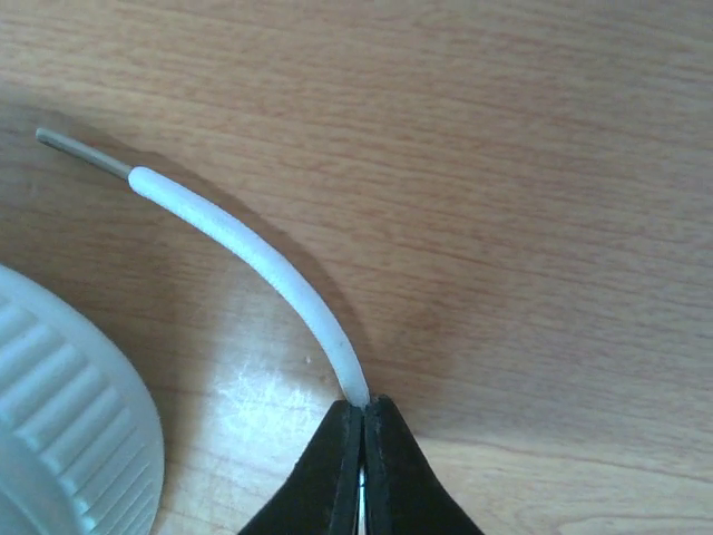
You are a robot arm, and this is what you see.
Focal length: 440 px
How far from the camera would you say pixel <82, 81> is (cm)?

8.0

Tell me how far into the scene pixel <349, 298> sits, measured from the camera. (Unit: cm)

8.9

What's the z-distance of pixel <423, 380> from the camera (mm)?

93

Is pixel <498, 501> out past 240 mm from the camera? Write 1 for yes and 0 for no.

0

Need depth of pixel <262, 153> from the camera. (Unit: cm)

8.2

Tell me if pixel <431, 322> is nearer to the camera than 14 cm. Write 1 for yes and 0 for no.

1

